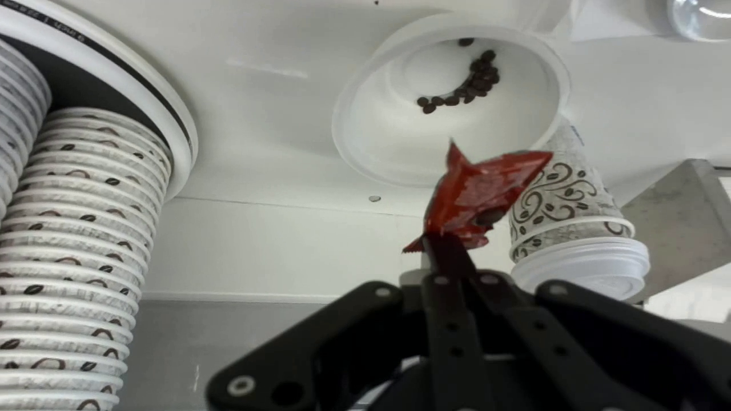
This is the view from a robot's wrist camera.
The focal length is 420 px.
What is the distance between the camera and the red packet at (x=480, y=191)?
14.7 centimetres, roughly.
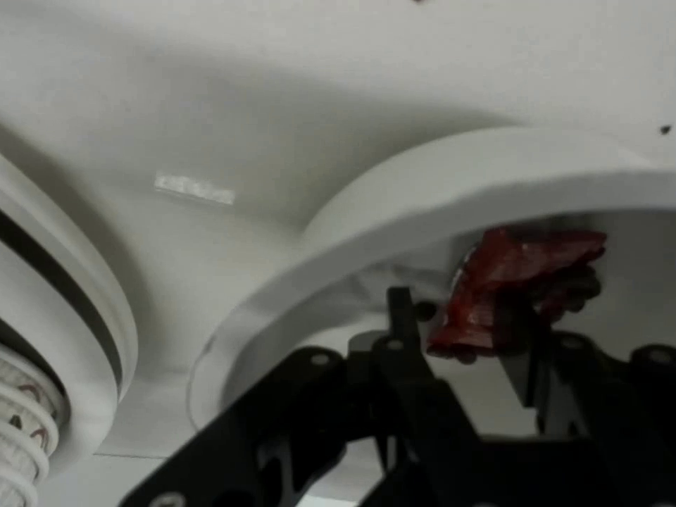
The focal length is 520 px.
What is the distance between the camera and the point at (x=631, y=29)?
10.9 centimetres, roughly.
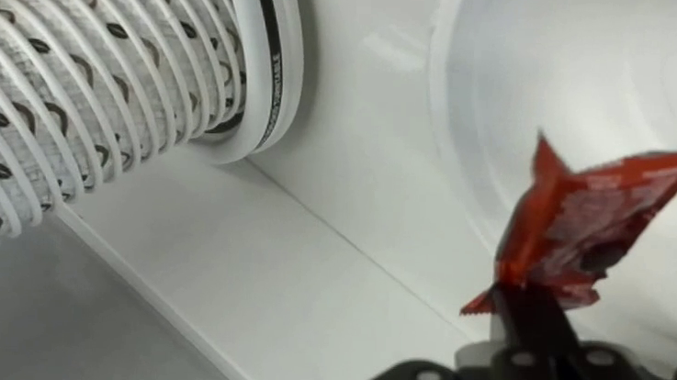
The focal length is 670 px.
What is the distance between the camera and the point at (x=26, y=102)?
27.5 centimetres, roughly.
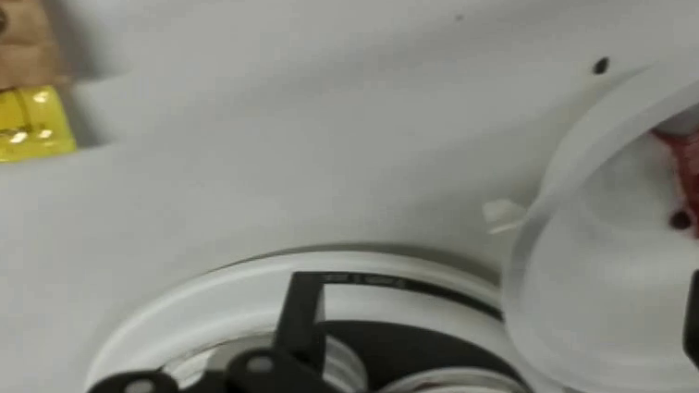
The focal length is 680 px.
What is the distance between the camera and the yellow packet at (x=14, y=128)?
21.9 centimetres, roughly.
